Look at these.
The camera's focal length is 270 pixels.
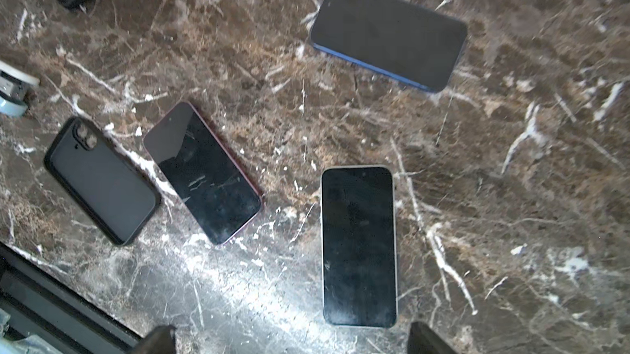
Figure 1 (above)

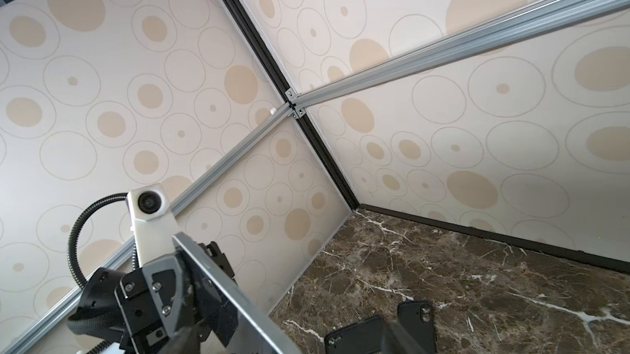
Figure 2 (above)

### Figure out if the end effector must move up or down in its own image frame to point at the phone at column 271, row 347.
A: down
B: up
A

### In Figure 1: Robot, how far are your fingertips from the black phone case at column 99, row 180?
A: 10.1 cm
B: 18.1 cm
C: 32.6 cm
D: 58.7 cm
C

